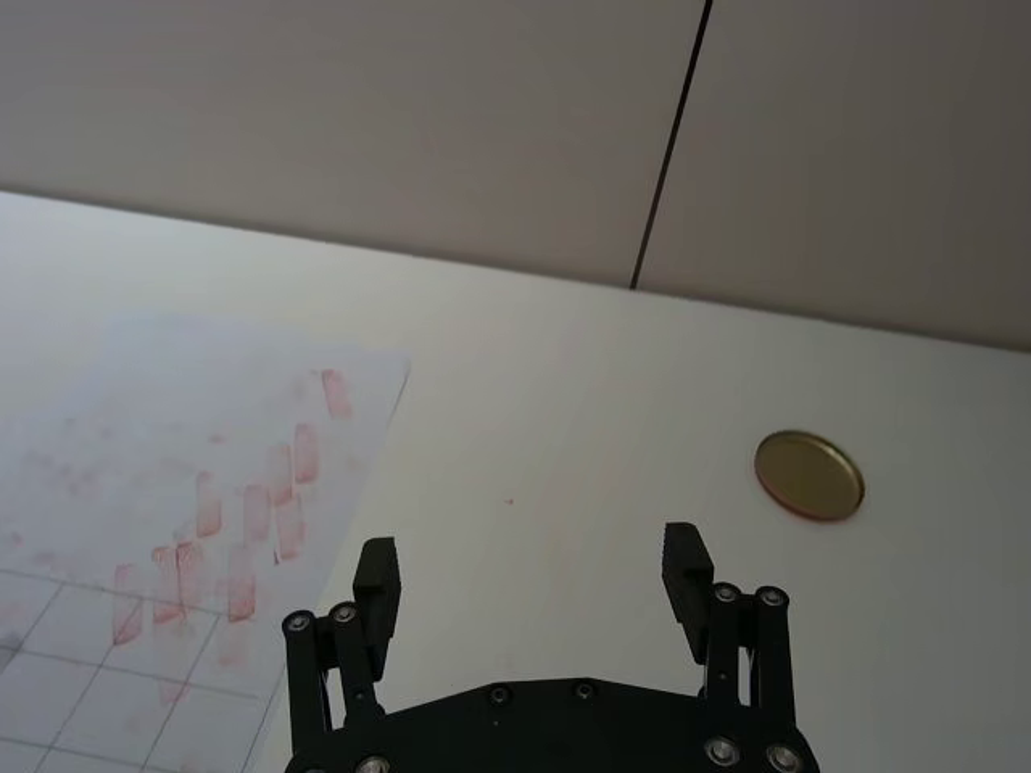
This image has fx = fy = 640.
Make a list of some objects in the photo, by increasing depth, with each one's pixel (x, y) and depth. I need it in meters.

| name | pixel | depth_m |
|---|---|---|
| white paper sheet | [161, 522] | 0.330 |
| gold metal jar lid | [811, 477] | 0.385 |

